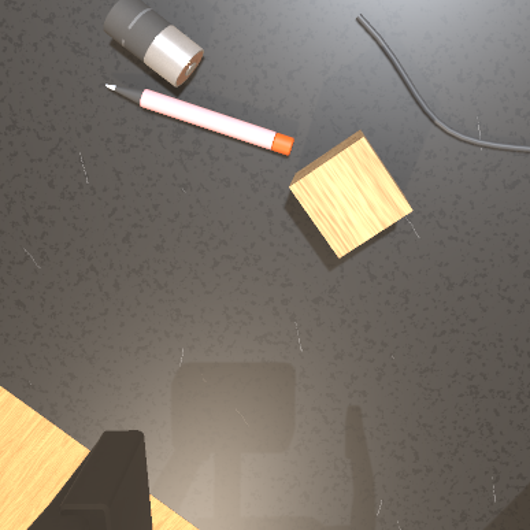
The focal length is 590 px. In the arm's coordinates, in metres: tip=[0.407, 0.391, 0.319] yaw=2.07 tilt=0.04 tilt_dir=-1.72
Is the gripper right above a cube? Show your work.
Cube: at (349, 195)
Spot straight below the gripper: (350, 190)
Gap right in the image ≈ -0.001 m
Gap up in the image ≈ -0.003 m
Image right, in the arm's axes = (cos(yaw), sin(yaw)) = (cos(2.07), sin(2.07)) = (-0.479, 0.878)
Image up, in the arm's axes = (-sin(yaw), cos(yaw)) = (-0.878, -0.479)
Move = gap right × image right + gap up × image up = -0.001 × (-0.479, 0.878) + (-0.003) × (-0.878, -0.479) = (0.003, 0.001) m
Target = tip + move = (0.407, 0.391) + (0.003, 0.001) = (0.410, 0.392) m
Distance to move = √(0.003² + 0.001²) = 0.003 m
Lined up (within 0.02 m)? 0.003 < 0.02, so yes
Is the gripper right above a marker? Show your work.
Marker: at (208, 119)
Spot straight below the gripper: (350, 190)
Gap right in the image ≈ -0.101 m
Gap up in the image ≈ 0.045 m
Image right, in the arm's axes = (cos(yaw), sin(yaw)) = (cos(2.07), sin(2.07)) = (-0.479, 0.878)
Image up, in the arm's axes = (-sin(yaw), cos(yaw)) = (-0.878, -0.479)
Move = gap right × image right + gap up × image up = -0.101 × (-0.479, 0.878) + 0.045 × (-0.878, -0.479) = (0.009, -0.110) m
Target = tip + move = (0.407, 0.391) + (0.009, -0.110) = (0.416, 0.281) m
Distance to move = √(0.009² + (-0.110)²) = 0.110 m
Lined up (within 0.02 m)? 0.110 ≥ 0.02, so no
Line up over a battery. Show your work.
Battery: at (152, 40)
Spot straight below the gripper: (350, 190)
Gap right in the image ≈ -0.132 m
Gap up in the image ≈ 0.099 m
Image right, in the arm's axes = (cos(yaw), sin(yaw)) = (cos(2.07), sin(2.07)) = (-0.479, 0.878)
Image up, in the arm's axes = (-sin(yaw), cos(yaw)) = (-0.878, -0.479)
Move = gap right × image right + gap up × image up = -0.132 × (-0.479, 0.878) + 0.099 × (-0.878, -0.479) = (-0.024, -0.163) m
Target = tip + move = (0.407, 0.391) + (-0.024, -0.163) = (0.383, 0.228) m
Distance to move = √((-0.024)² + (-0.163)²) = 0.165 m
Already lined up (within 0.02 m)? 0.165 ≥ 0.02, so no
